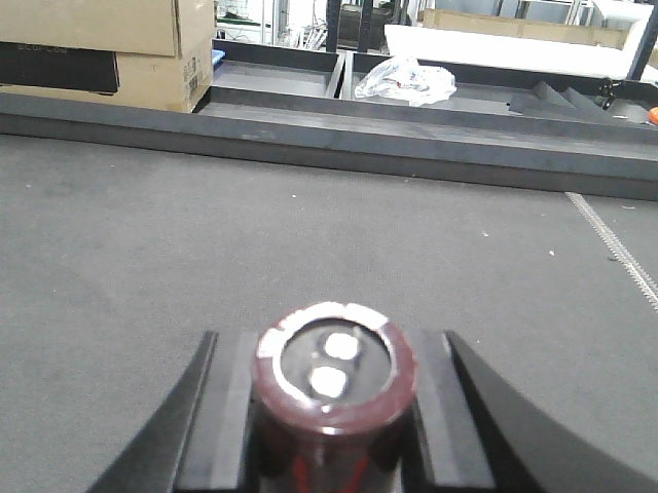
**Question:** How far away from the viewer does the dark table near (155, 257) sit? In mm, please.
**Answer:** 650 millimetres

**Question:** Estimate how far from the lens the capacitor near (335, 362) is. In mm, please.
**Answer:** 90 millimetres

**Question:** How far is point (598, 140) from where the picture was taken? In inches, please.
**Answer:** 43.4 inches

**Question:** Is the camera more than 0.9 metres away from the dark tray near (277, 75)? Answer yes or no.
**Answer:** yes

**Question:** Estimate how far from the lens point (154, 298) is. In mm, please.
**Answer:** 587 millimetres

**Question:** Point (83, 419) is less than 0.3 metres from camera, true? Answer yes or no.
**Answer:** no

